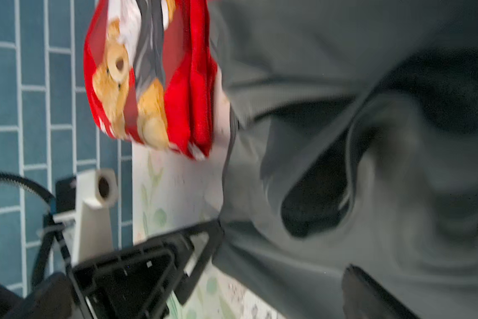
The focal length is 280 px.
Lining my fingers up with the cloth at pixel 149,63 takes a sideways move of 4.8 centimeters left.
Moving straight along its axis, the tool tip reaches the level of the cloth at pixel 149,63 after 21.4 centimeters.
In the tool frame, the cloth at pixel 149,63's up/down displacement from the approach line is 0.7 centimeters up.
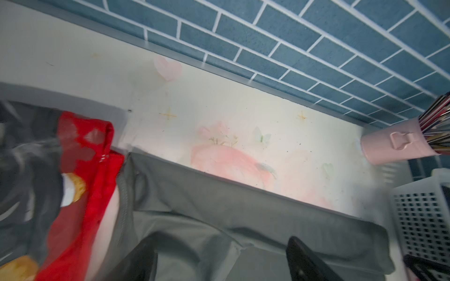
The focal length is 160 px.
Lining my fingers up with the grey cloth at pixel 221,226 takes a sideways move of 0.5 centimeters right.
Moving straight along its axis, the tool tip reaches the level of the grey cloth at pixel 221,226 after 12.4 centimeters.
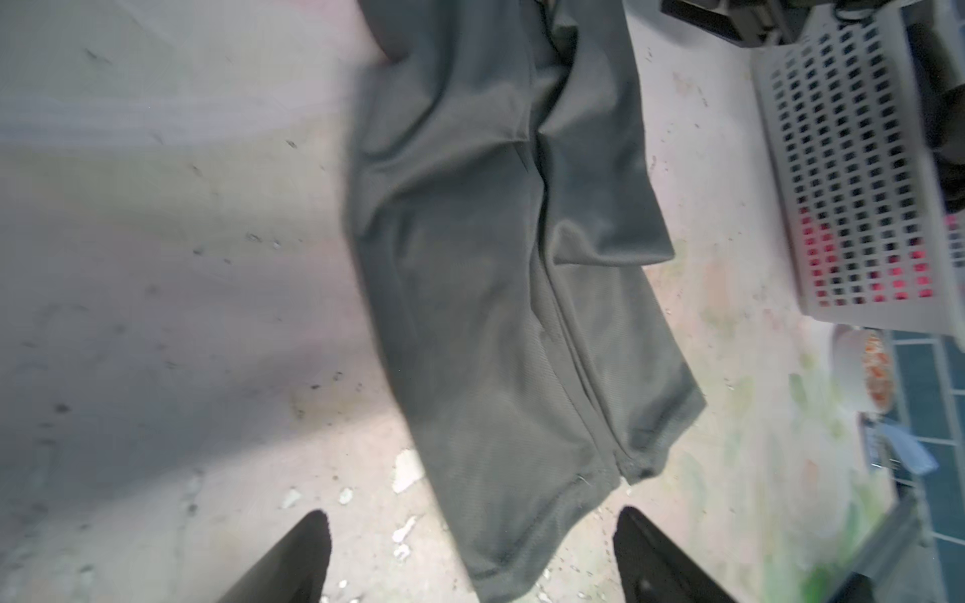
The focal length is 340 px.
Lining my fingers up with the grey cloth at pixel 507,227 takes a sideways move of 2.5 centimeters right.
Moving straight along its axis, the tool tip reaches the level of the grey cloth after 14.7 centimeters.
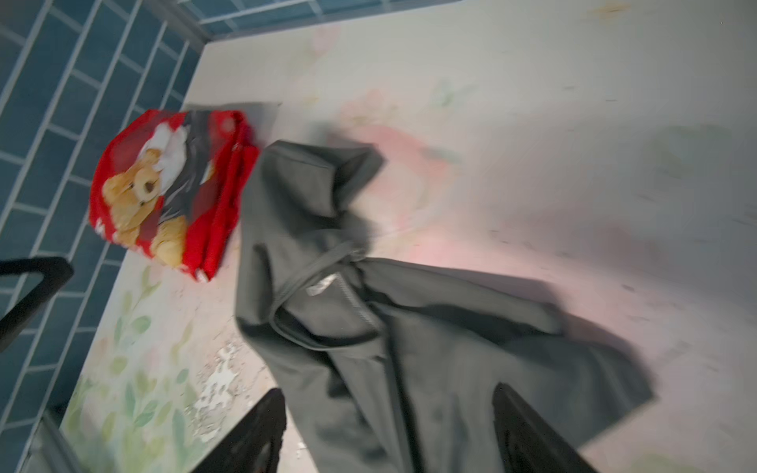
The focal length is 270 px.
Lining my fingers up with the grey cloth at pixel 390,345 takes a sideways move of 0.8 centimeters right.
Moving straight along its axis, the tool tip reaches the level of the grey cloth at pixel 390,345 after 10.8 centimeters.
